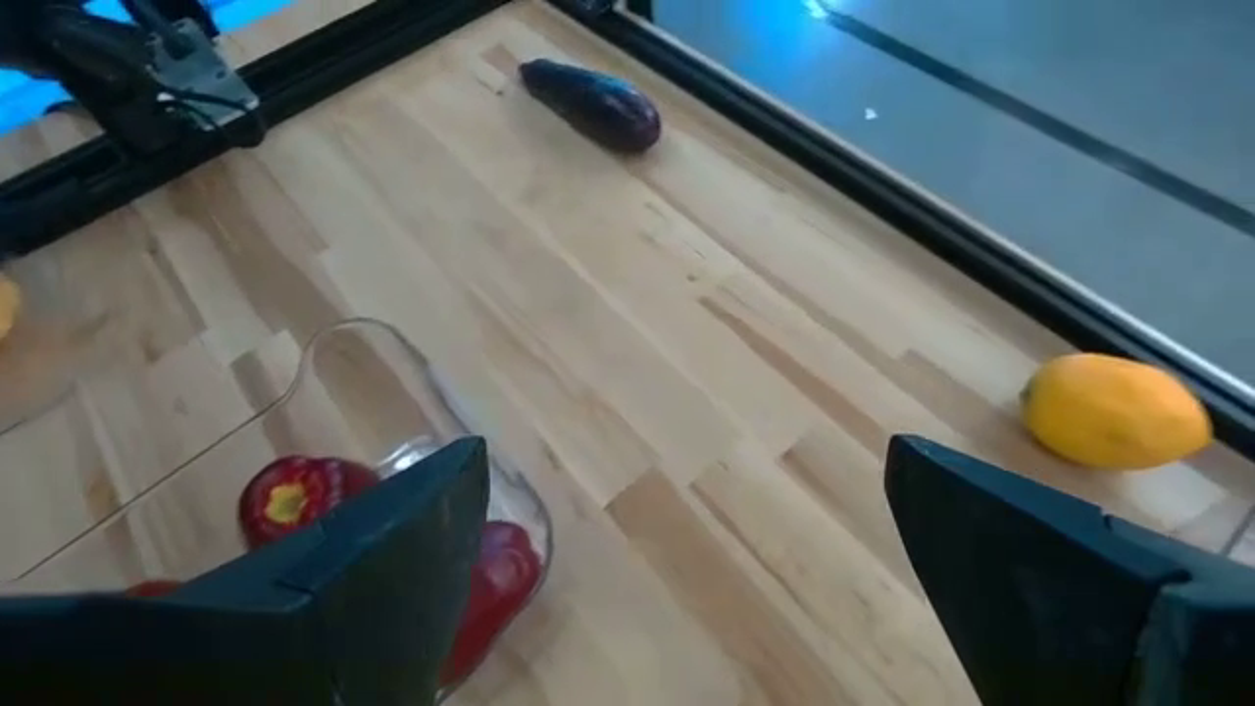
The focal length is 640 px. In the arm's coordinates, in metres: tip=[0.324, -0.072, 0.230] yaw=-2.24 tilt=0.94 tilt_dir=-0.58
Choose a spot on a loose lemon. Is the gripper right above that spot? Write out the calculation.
Loose lemon: at (1114, 408)
Going straight down, the gripper lands at: (717, 662)
Offset right in the image: about 0.200 m
Offset up in the image: about 0.105 m
Image right, in the arm's axes = (cos(yaw), sin(yaw)) = (cos(-2.24), sin(-2.24)) = (-0.620, -0.784)
Image up, in the arm's axes = (-sin(yaw), cos(yaw)) = (0.784, -0.620)
Move = offset right * image right + offset up * image up = 0.200 * (-0.620, -0.784) + 0.105 * (0.784, -0.620) = (-0.042, -0.222) m
New position = tip + move = (0.324, -0.072) + (-0.042, -0.222) = (0.282, -0.294) m
Length of the move = sqrt((-0.042)^2 + (-0.222)^2) = 0.226 m
Lined up (within 0.02 m)? 0.226 >= 0.02, so no
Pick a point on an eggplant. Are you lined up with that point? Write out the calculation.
Eggplant: at (593, 102)
Going straight down, the gripper lands at: (717, 662)
Offset right in the image: about -0.073 m
Offset up in the image: about 0.392 m
Image right, in the arm's axes = (cos(yaw), sin(yaw)) = (cos(-2.24), sin(-2.24)) = (-0.620, -0.784)
Image up, in the arm's axes = (-sin(yaw), cos(yaw)) = (0.784, -0.620)
Move = offset right * image right + offset up * image up = -0.073 * (-0.620, -0.784) + 0.392 * (0.784, -0.620) = (0.353, -0.186) m
New position = tip + move = (0.324, -0.072) + (0.353, -0.186) = (0.677, -0.258) m
Length of the move = sqrt(0.353^2 + (-0.186)^2) = 0.399 m
Lined up (within 0.02 m)? 0.399 >= 0.02, so no
